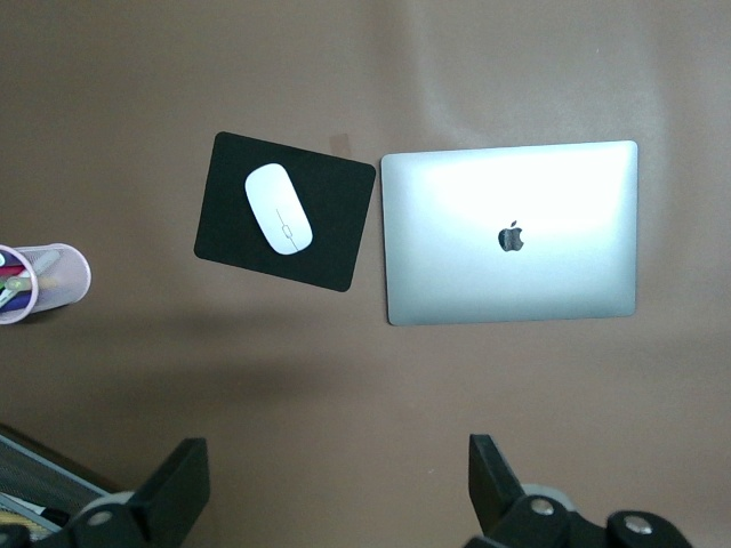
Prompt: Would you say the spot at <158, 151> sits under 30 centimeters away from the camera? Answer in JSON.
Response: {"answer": false}

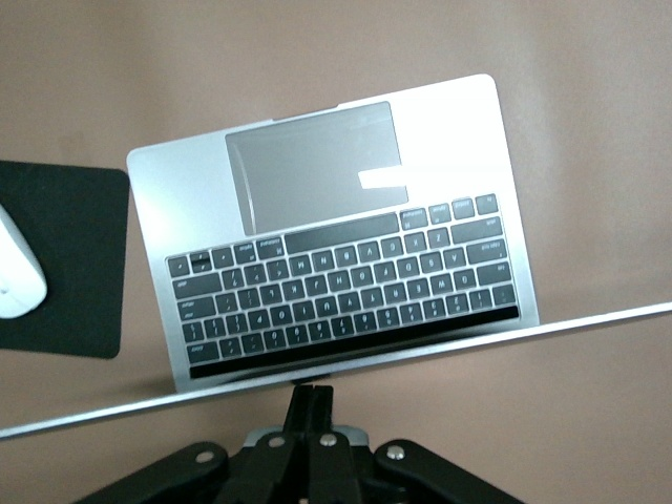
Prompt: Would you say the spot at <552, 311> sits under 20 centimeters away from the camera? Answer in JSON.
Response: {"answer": false}

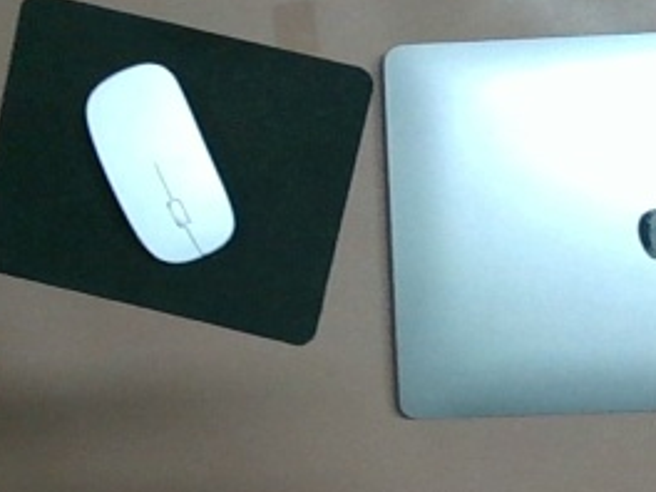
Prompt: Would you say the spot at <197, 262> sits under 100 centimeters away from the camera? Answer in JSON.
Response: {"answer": true}

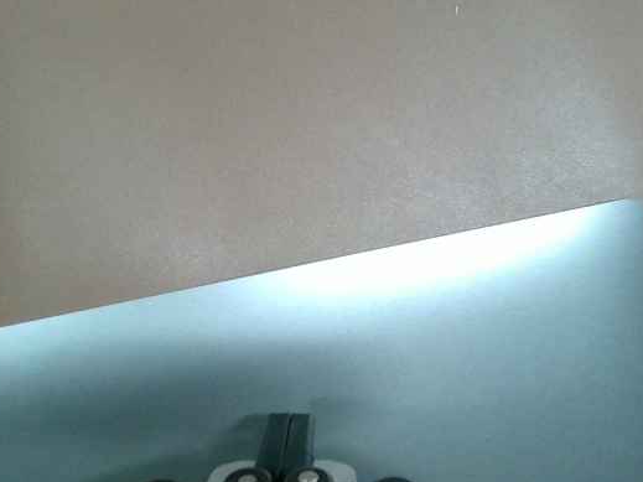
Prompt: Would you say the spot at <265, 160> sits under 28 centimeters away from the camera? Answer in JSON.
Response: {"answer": true}

